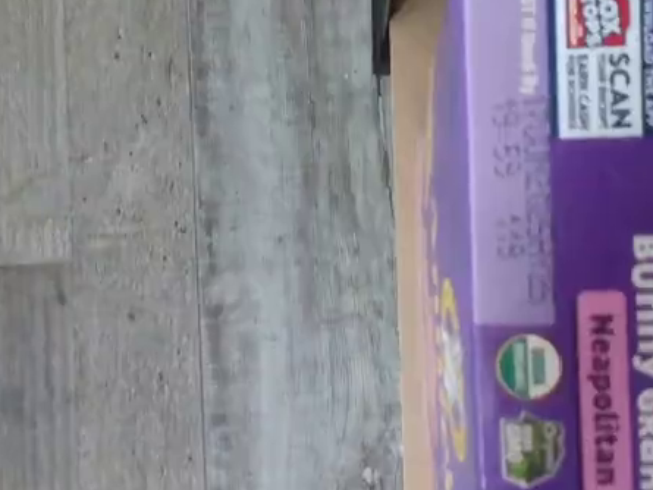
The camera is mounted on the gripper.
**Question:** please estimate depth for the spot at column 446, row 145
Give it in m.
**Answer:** 0.165 meters

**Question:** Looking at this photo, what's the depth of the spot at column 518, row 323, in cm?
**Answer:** 13.3 centimeters

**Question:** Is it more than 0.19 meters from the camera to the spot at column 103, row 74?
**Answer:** Yes

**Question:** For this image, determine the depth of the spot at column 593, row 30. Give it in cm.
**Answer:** 13.1 centimeters

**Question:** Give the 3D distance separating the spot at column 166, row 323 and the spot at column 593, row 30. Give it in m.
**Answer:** 0.307 meters

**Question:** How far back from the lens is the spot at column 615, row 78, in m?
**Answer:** 0.131 meters

